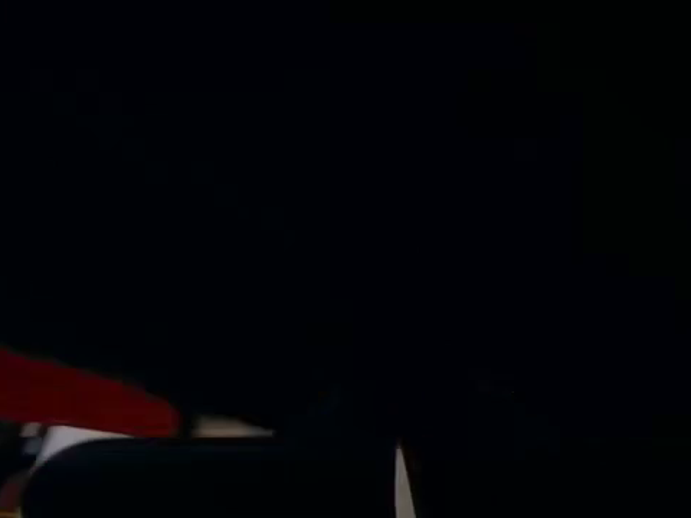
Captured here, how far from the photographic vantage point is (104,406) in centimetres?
37.2

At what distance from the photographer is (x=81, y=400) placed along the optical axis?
1.190ft

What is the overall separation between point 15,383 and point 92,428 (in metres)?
0.067

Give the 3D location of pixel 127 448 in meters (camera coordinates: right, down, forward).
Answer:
(-0.016, 0.014, 0.035)

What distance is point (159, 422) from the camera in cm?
39.7

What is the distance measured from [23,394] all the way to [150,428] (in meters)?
0.098

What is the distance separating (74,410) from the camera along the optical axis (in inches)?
14.22

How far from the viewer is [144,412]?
1.275 feet

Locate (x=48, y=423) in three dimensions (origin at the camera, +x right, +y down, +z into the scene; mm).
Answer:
(-226, 125, 355)

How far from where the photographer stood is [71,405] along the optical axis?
0.360m

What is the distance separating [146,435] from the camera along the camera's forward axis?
0.393 meters

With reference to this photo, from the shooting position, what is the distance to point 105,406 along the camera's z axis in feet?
1.222

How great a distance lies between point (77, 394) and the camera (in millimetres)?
360

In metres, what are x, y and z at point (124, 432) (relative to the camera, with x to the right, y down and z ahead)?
(-0.182, 0.142, 0.384)
